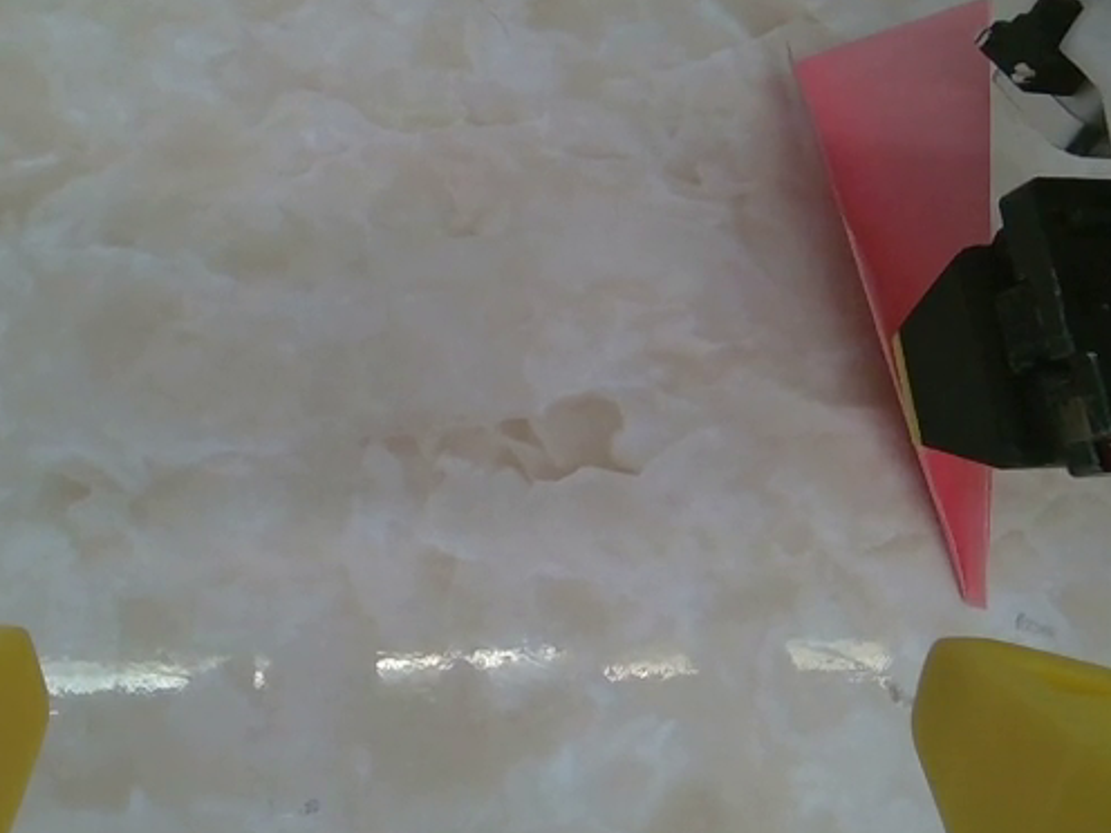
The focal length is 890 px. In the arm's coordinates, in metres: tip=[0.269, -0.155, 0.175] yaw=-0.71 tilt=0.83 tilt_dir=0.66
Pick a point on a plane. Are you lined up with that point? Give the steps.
Plane: at (915, 191)
Going straight down, the gripper lands at: (351, 679)
Error right in the image ~ 0.175 m
Error up in the image ~ 0.156 m
Image right, in the arm's axes = (cos(yaw), sin(yaw)) = (cos(-0.71), sin(-0.71)) = (0.758, -0.652)
Image up, in the arm's axes = (-sin(yaw), cos(yaw)) = (0.652, 0.758)
Move = error right * image right + error up * image up = 0.175 * (0.758, -0.652) + 0.156 * (0.652, 0.758) = (0.234, 0.004) m
New position = tip + move = (0.269, -0.155) + (0.234, 0.004) = (0.503, -0.151) m
Distance to move = sqrt(0.234**2 + 0.004**2) = 0.234 m
Lined up (within 0.02 m)? 0.234 >= 0.02, so no
